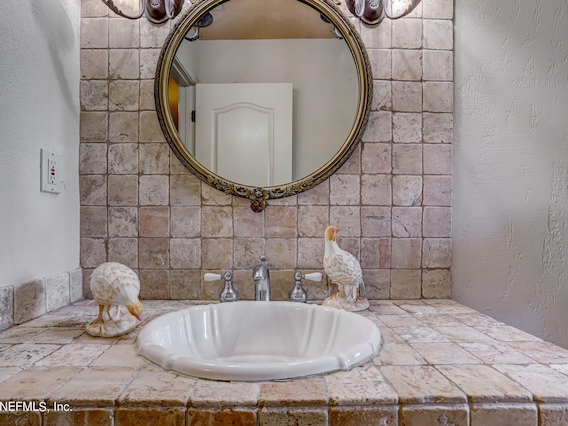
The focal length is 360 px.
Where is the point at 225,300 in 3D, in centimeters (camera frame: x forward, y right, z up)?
(102, -17, -25)

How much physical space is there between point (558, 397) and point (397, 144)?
0.78 metres

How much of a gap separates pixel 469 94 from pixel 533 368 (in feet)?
2.72

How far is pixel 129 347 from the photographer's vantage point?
27.8 inches

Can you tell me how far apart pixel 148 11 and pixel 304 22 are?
491mm

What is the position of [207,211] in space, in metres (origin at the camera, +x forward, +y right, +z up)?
(1.12, -0.24, 0.00)

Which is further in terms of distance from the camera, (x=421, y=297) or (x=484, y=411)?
(x=421, y=297)

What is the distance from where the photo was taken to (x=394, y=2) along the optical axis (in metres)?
1.14

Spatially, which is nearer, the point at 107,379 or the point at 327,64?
the point at 107,379

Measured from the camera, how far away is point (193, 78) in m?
1.12

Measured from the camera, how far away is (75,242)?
3.62 feet

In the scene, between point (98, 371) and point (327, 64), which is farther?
point (327, 64)

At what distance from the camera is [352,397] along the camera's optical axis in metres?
0.51

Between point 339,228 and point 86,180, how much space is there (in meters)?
0.81

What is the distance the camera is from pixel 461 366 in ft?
2.02

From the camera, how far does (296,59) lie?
3.64 feet

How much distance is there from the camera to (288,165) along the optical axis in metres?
1.11

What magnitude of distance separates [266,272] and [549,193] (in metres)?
0.87

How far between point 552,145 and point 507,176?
15 centimetres

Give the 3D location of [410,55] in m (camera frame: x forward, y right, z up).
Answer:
(1.14, 0.40, 0.50)

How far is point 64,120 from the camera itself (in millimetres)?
1049
